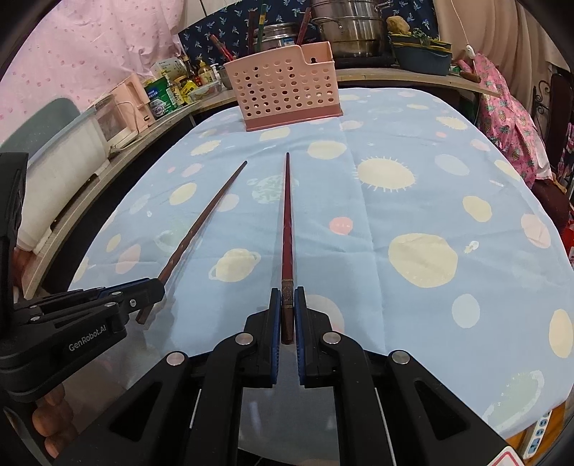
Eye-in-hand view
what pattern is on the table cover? scattered pale round spots
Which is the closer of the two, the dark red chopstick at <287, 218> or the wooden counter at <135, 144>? dark red chopstick
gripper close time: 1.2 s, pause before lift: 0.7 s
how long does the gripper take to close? 1.2 s
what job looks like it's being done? picking up chopsticks, maybe to put them in the holder
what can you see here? a table with a light blue cover, dark red sticks, a pinkish holder with holes, metal pots, a dark bowl, pink fabric and a black gripper.
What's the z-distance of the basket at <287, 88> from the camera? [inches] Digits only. 12.2
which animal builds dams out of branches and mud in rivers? a beaver
